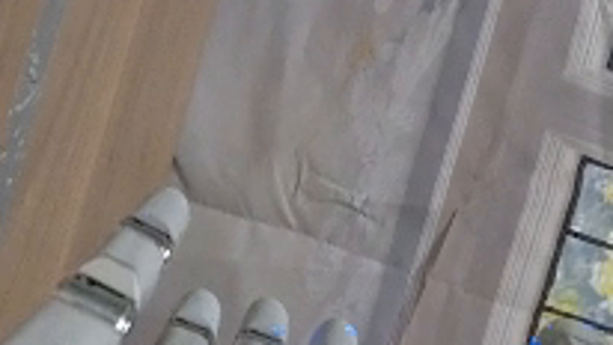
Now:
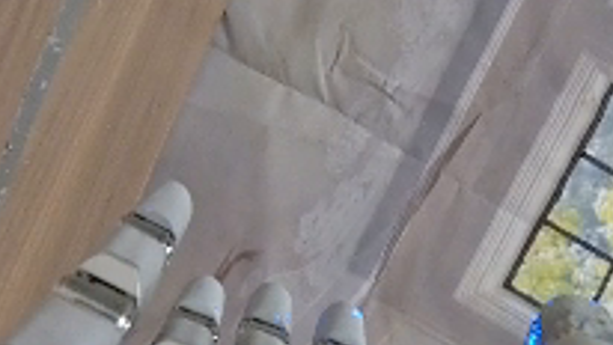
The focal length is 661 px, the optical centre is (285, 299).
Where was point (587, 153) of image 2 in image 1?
[573, 229]
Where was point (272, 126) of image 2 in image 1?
[242, 264]
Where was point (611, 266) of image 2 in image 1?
out of view
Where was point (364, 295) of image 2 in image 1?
out of view
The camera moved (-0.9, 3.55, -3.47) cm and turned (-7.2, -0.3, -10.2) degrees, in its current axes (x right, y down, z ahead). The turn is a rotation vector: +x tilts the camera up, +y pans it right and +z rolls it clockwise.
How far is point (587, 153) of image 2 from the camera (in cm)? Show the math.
Match in image 1: (573, 229)
Lens distortion: small, but non-square pixels can throw off triangulation
Estimated depth ≈ 51.9 cm
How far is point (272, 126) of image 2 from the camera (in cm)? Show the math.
Match in image 1: (242, 264)
Lens distortion: small, but non-square pixels can throw off triangulation
Estimated depth ≈ 52.8 cm
